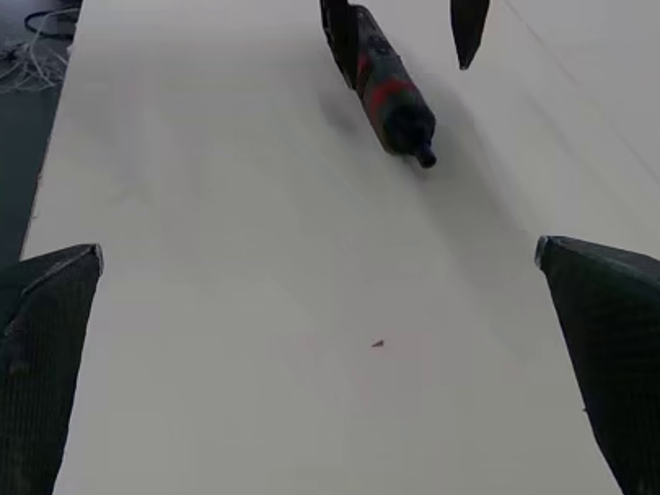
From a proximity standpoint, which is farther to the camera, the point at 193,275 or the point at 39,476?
the point at 193,275

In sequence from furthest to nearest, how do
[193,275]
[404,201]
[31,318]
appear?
1. [404,201]
2. [193,275]
3. [31,318]

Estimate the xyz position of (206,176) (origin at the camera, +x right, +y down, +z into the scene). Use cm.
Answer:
(-6.9, -3.9, 34.8)

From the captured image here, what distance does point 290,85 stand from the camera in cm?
42.4

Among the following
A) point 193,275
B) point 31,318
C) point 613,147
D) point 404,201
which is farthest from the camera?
point 613,147

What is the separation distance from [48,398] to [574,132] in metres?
0.433

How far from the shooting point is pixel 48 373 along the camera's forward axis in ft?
0.252

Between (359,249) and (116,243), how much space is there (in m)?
0.122

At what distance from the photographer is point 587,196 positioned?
1.315ft

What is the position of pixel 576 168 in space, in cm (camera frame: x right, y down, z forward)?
(15.3, -5.0, 41.9)

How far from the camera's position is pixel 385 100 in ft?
1.239

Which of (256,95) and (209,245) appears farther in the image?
(256,95)

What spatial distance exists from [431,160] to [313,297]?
125 mm

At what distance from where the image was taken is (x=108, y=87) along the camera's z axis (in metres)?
0.387

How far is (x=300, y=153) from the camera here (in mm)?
377

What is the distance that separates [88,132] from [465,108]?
0.817 feet

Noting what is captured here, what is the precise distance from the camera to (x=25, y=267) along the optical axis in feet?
0.270

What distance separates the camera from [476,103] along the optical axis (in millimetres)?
451

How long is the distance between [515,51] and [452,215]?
0.725 ft

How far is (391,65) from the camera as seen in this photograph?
0.390 metres

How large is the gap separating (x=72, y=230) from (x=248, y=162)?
10.8cm

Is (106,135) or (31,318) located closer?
(31,318)

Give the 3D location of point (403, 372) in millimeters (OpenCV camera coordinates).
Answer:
(31, 54, 288)
